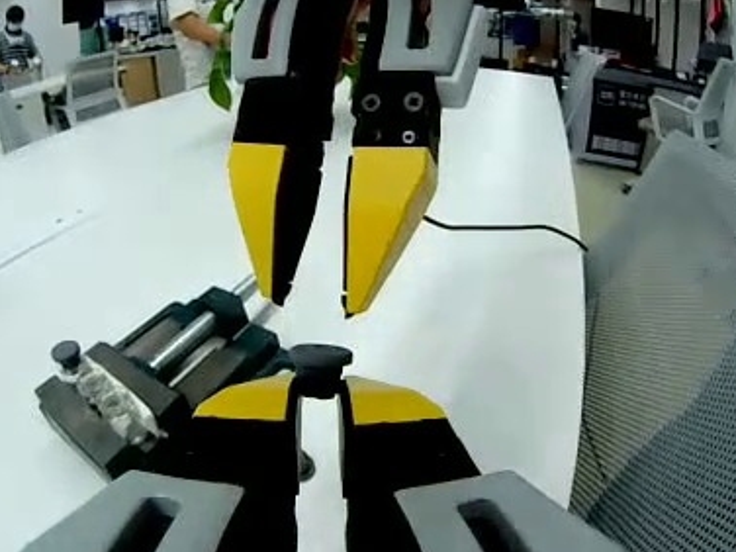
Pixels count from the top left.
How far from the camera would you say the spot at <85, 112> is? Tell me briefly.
Measured from the camera, the spot at <85, 112> is 252.9 cm away.

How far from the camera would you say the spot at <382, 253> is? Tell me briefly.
From the lens, the spot at <382, 253> is about 10.9 cm away.

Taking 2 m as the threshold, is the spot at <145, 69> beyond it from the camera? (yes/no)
yes

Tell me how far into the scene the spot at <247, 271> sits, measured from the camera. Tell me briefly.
Measured from the camera, the spot at <247, 271> is 37.8 cm away.

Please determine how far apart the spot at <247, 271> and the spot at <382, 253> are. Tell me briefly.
The estimated distance from the spot at <382, 253> to the spot at <247, 271> is 29.3 cm.

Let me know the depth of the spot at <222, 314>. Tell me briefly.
From the lens, the spot at <222, 314> is about 26.7 cm away.

